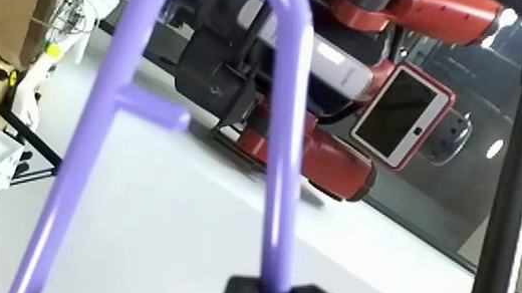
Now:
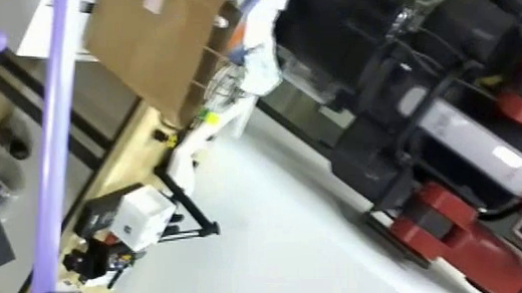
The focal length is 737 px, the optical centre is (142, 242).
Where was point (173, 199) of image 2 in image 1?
[18, 137]
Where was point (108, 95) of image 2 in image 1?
out of view
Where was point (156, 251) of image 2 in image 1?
[6, 192]
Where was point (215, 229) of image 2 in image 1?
[69, 166]
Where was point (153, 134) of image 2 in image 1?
out of view
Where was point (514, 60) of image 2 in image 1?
out of view
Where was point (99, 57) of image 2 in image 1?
out of view
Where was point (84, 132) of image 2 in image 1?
out of view
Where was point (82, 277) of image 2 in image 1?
out of view
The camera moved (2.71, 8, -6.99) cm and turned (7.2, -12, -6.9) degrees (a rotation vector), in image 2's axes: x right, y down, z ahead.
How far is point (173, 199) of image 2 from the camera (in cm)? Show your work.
Same point in image 1: (18, 137)
Lens distortion: small
With the camera's turn undone = (18, 137) rotated by (-7.2, 12, 6.9) degrees = (181, 227)
Disparity in y = 227 − 199 = 28 px
Pixels from centre = 227 − 242 = -15 px
Depth = (focal length × move down − pixels from centre × move ahead) / disparity = (737 × 8 − (-15) × (-6.99)) / 28 = (5896 − 104.85) / 28 = 5791.15 / 28 = 206.8 cm
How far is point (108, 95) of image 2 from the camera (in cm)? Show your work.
Same point in image 1: out of view, so can't triangulate
Estimated depth ≈ 231.6 cm
